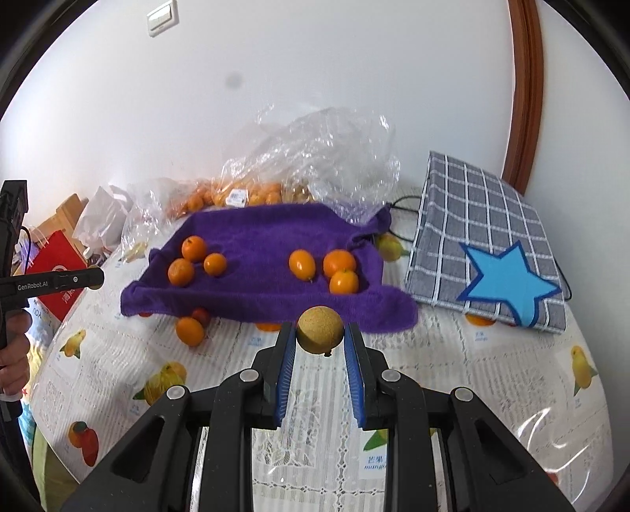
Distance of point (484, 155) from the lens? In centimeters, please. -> 43.5cm
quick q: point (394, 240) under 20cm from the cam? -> Nope
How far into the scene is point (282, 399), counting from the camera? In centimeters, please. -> 7.1cm
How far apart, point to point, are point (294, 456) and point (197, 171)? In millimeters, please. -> 639mm
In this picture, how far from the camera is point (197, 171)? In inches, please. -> 21.4in
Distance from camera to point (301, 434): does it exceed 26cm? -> Nope
